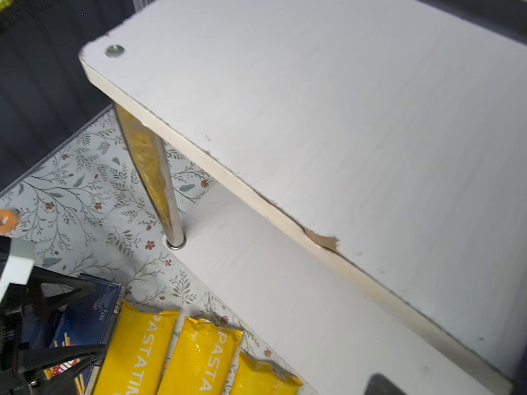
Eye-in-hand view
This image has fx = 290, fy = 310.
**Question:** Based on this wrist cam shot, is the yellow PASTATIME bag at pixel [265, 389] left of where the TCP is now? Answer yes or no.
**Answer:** no

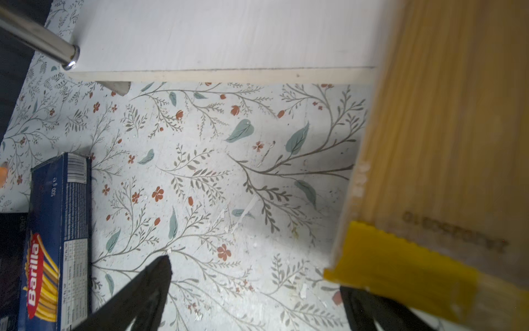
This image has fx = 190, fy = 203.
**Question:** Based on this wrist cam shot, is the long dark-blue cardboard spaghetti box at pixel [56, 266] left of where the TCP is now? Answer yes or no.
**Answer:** yes

